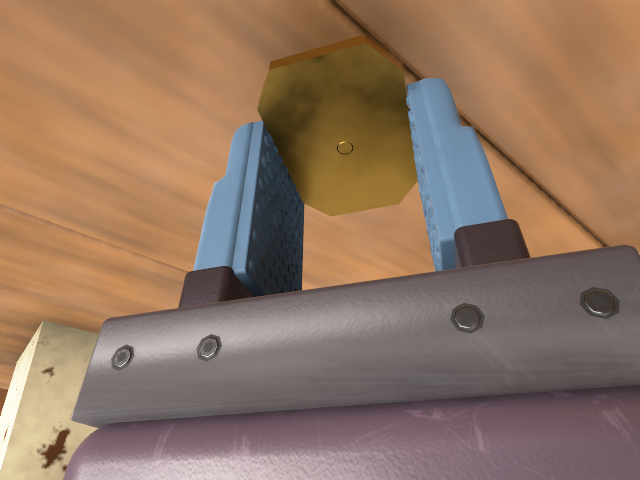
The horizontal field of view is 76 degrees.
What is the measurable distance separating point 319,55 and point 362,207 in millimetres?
58

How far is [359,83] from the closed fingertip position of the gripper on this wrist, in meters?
0.026

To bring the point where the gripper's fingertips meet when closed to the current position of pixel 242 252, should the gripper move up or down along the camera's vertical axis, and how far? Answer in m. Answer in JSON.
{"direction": "down", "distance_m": 0.031}

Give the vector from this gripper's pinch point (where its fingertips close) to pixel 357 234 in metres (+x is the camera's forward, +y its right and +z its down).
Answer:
(0.101, 0.012, 0.025)

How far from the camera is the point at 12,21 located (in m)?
0.135

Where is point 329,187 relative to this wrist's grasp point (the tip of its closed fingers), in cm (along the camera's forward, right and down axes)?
(0.8, -0.6, 1.1)

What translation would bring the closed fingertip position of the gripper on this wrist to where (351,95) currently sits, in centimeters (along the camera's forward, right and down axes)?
(-2.0, 0.0, -1.0)

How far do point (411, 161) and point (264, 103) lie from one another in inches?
1.91

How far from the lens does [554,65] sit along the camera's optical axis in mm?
147

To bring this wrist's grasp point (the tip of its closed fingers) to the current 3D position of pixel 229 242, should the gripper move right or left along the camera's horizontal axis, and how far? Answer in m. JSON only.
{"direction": "left", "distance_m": 0.029}

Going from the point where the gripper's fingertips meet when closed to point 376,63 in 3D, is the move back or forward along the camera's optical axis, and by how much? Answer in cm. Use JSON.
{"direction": "back", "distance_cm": 2.7}

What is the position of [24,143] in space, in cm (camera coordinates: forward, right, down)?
(17.6, -12.8, -4.2)

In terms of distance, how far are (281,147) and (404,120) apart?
0.037 m

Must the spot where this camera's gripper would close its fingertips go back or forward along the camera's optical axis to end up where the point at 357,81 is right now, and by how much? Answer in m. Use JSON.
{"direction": "back", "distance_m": 0.023}

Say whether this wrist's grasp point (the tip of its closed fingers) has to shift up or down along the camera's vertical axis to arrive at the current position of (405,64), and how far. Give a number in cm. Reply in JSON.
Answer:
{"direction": "up", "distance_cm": 3.6}

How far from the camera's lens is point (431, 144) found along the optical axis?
9.3 centimetres

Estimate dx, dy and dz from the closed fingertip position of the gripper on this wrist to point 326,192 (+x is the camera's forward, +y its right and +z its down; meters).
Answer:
(0.010, -0.007, 0.012)

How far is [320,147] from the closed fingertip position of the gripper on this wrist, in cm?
1.0

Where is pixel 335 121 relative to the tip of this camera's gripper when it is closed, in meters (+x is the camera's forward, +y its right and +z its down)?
(-0.013, -0.004, -0.005)

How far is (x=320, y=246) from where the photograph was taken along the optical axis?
238 millimetres
